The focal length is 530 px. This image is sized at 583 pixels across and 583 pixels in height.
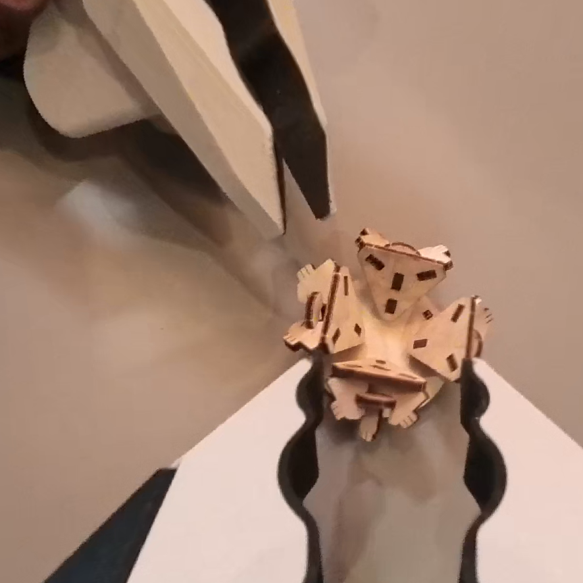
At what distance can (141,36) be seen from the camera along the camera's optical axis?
14.1 cm

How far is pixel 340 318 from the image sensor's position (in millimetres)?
170

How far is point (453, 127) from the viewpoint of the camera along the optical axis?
0.762ft

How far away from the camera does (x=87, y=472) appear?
0.582 ft

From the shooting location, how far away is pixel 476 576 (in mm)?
63

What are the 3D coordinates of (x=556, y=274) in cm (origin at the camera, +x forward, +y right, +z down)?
(21.0, 11.1, -0.6)

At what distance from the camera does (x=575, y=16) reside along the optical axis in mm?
257

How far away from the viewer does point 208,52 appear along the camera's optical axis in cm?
14.4

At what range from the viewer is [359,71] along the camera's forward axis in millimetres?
239

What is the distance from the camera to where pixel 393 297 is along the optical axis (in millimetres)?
181
